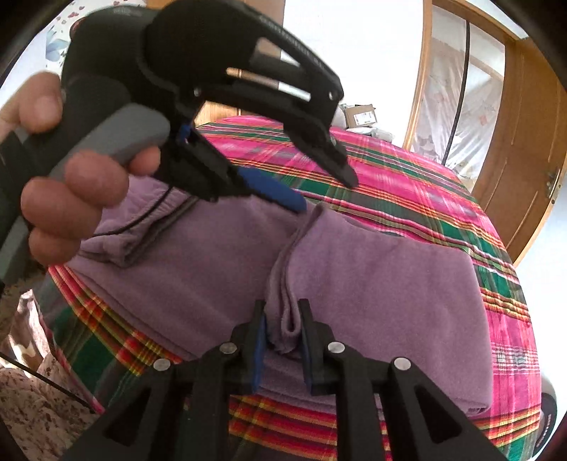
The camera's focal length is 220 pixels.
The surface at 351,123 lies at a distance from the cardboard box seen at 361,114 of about 10 cm.
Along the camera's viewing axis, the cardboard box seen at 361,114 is 112 cm out.
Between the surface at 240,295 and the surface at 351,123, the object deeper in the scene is the surface at 351,123.
